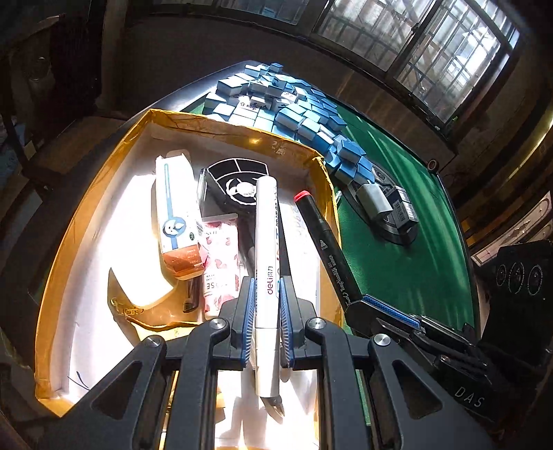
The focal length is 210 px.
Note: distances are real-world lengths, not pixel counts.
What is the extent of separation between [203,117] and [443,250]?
1.851ft

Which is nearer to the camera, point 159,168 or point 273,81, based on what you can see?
point 159,168

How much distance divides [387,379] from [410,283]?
0.31m

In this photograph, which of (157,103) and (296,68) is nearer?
(157,103)

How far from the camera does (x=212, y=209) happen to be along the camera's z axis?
0.663 ft

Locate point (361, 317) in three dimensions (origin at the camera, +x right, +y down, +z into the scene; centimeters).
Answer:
(5.9, 5.5, 11.3)

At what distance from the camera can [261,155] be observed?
0.837ft

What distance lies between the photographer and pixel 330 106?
44.8 cm

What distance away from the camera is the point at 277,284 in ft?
0.39

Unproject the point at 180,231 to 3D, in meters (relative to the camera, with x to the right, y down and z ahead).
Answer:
(-0.066, 0.003, 0.155)

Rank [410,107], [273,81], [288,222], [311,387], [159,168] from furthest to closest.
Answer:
[410,107]
[273,81]
[288,222]
[159,168]
[311,387]

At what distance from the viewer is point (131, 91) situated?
121.8cm

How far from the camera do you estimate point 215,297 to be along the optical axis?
0.488 feet

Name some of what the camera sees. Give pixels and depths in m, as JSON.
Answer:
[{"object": "green felt bench", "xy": [408, 263], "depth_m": 0.304}]

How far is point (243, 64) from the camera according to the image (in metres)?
0.53

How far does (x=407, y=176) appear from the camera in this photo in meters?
0.50

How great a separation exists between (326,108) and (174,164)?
0.39 metres

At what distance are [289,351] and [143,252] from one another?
0.431 ft
